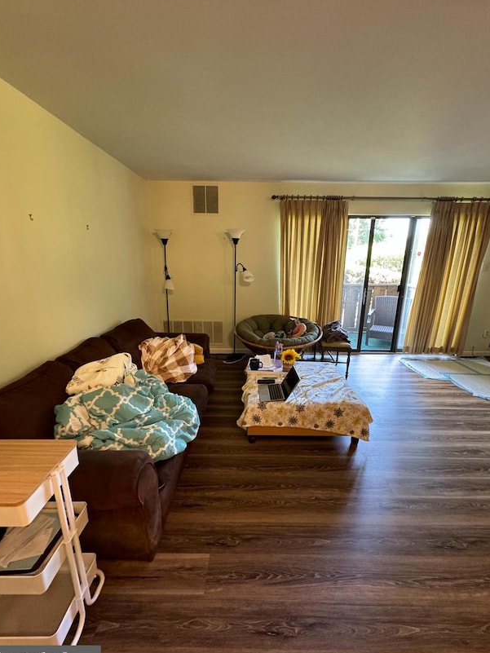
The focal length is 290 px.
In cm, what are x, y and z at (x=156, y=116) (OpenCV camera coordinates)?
(-63, -149, 211)

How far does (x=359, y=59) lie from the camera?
4.72 ft

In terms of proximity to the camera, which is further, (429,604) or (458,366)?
(458,366)

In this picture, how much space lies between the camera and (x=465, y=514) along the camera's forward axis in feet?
5.85

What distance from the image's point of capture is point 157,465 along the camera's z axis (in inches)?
65.6

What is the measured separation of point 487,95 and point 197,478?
10.1 feet

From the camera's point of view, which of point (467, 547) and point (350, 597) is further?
point (467, 547)

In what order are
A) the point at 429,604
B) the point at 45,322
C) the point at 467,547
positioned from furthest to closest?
the point at 45,322 > the point at 467,547 > the point at 429,604

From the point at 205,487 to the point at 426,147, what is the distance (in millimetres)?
3397

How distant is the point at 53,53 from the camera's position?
144cm

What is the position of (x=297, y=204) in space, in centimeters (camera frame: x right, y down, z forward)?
(74, -171, 410)

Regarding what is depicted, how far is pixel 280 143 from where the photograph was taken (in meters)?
2.58

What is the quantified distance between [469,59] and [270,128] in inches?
49.4

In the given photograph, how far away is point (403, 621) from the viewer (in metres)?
1.24

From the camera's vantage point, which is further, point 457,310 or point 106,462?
point 457,310

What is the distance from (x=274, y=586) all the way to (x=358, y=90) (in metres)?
2.72

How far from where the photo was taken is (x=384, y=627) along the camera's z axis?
1.22 metres

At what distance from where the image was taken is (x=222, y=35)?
1.29 metres

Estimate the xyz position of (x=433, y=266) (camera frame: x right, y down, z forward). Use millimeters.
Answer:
(2773, -867, 4231)

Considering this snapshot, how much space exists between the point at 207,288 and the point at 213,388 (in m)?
1.96

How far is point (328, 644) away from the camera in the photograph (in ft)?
3.81

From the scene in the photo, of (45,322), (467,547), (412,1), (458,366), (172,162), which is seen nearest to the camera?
(412,1)

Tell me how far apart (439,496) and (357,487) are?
0.54 meters
